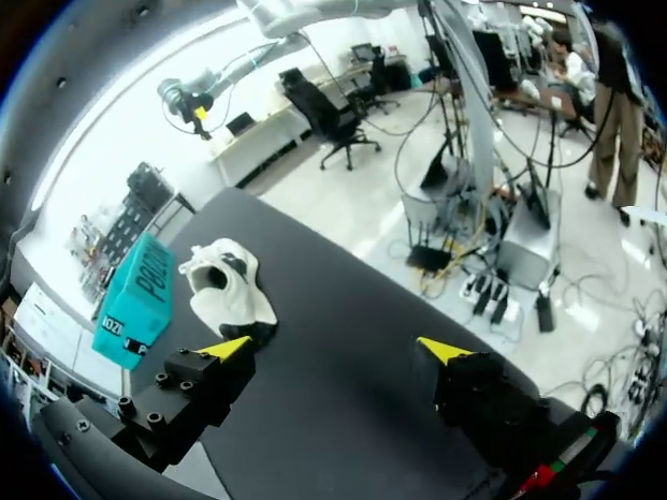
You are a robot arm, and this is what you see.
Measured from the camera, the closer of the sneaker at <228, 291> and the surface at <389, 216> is the sneaker at <228, 291>.
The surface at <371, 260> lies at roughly 131.5 centimeters from the camera.
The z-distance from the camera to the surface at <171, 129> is 211.6 centimeters.
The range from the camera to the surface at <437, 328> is 22.2 centimeters.
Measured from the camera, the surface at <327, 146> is 282.8 centimeters away.
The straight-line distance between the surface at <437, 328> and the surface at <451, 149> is 119.0 centimeters.
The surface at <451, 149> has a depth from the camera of 105.6 centimeters.
